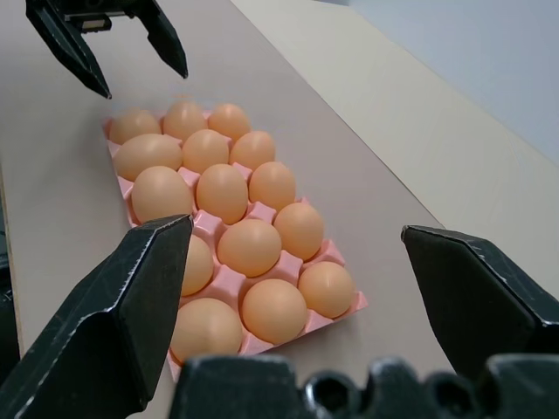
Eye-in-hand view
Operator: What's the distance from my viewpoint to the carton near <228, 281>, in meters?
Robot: 0.217 m
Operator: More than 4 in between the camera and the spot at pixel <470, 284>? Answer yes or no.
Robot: no
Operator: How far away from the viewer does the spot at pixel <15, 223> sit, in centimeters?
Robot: 23.2 cm
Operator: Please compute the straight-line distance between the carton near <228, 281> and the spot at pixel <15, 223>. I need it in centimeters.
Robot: 15.2 cm
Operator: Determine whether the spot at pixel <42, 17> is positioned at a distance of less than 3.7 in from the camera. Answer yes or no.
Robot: no
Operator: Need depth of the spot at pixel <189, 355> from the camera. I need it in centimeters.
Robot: 18.1 cm
